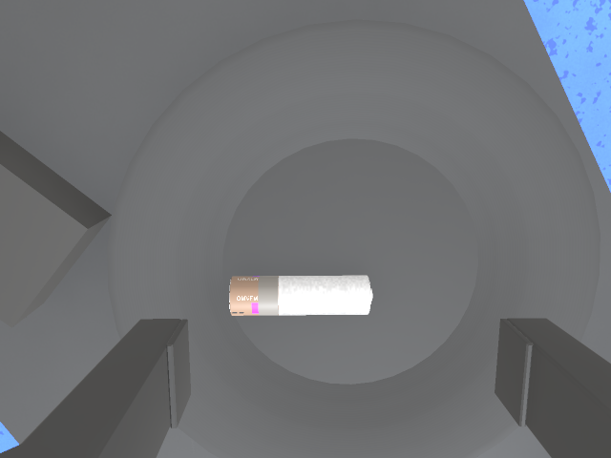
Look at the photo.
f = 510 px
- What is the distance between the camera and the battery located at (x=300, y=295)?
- Roughly 7.1 inches from the viewpoint.
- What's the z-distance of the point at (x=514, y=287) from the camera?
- About 7.5 inches.
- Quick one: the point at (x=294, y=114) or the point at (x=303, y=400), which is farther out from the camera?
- The point at (x=303, y=400), it's more distant.
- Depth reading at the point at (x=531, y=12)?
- 7.0 inches from the camera.
